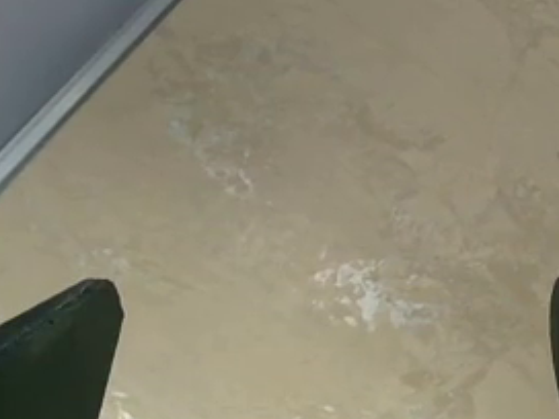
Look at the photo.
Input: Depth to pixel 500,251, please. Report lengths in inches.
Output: 19.8 inches
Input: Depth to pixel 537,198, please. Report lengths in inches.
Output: 20.4 inches
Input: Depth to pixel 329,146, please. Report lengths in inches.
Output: 20.7 inches
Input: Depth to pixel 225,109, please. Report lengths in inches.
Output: 21.1 inches
